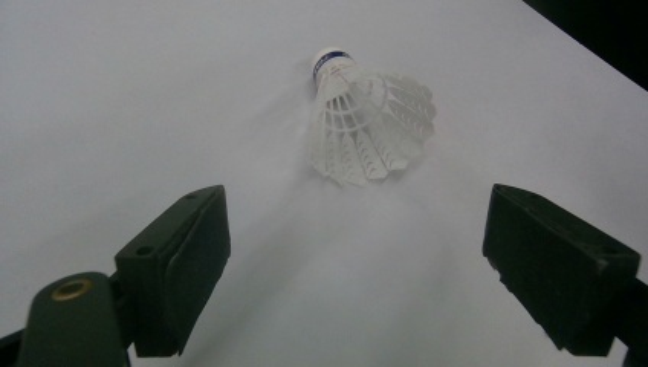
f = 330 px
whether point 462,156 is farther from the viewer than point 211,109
yep
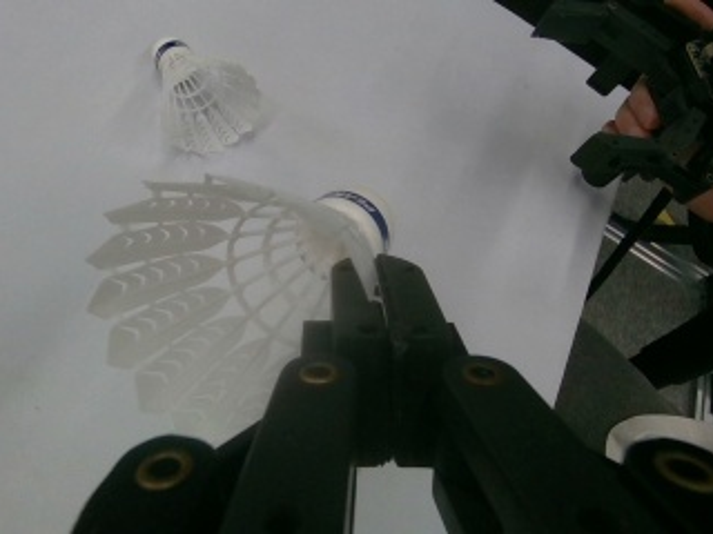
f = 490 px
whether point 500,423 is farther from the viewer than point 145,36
nope
